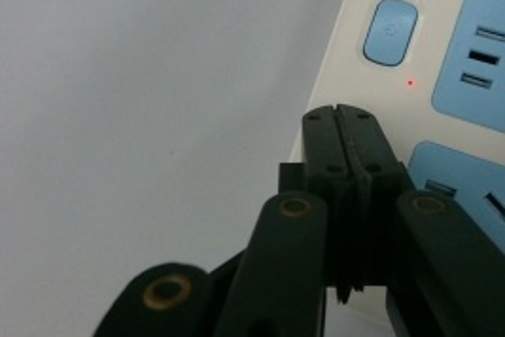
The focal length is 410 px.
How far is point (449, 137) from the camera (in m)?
0.107
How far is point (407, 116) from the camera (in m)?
0.110
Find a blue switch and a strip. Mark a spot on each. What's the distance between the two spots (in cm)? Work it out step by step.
Blue switch: at (390, 29), depth ≈ 11.3 cm
Strip: at (356, 103), depth ≈ 11.3 cm
Difference in the image plane ≈ 2.2 cm
Depth difference = 11.3 - 11.3 = 0.0 cm
Distance = √(difference in the image plane² + depth difference²) = √(2.2² + 0.0²) = 2.2 cm
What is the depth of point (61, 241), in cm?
16.5
